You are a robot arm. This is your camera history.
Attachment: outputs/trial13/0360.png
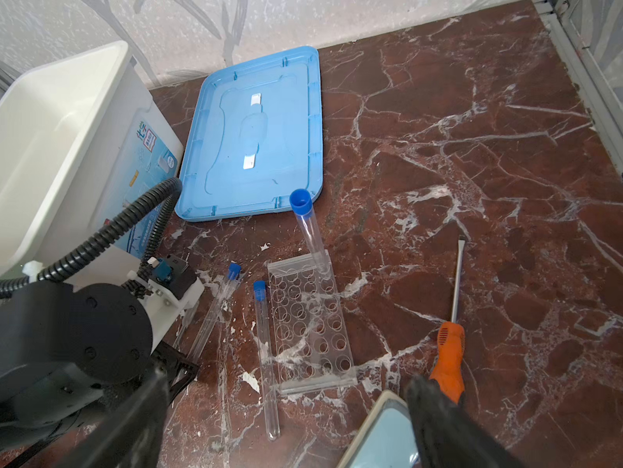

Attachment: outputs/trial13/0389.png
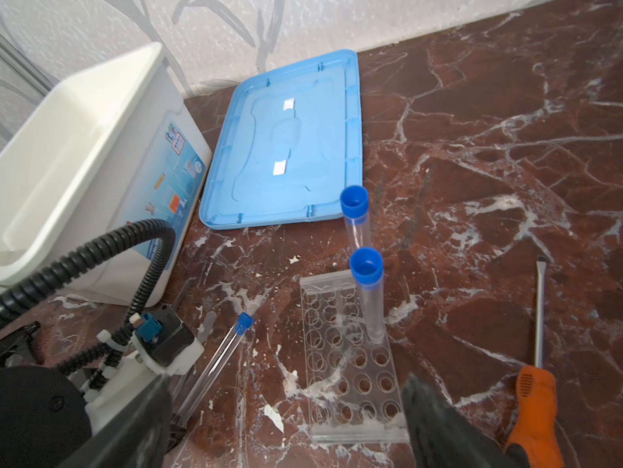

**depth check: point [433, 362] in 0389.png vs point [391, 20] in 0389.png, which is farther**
Looks like point [391, 20] in 0389.png.

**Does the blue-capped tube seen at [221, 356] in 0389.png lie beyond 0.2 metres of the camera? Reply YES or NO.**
YES

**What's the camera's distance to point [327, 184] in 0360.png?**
That's 0.392 metres.

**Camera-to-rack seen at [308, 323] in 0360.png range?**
The depth is 0.313 metres.

